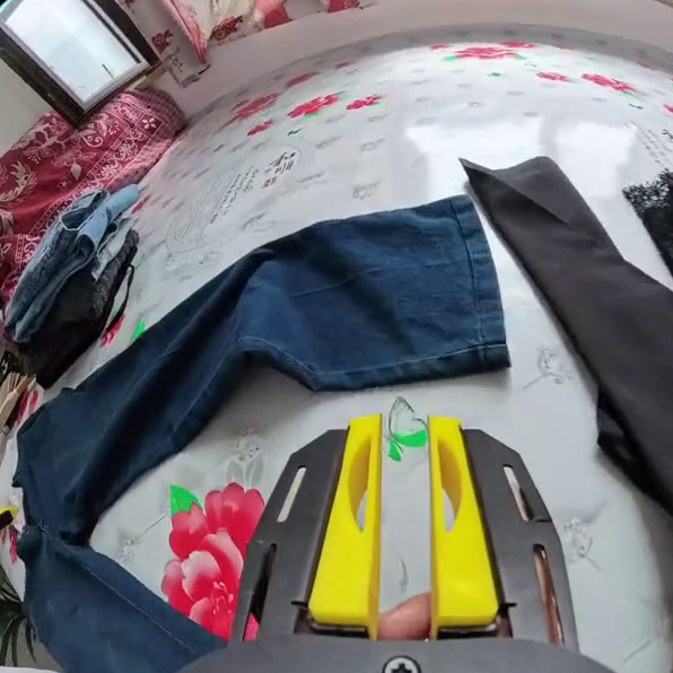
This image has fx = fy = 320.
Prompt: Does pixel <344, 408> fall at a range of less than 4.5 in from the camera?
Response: No.

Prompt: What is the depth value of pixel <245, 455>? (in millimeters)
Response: It's roughly 281 mm from the lens.

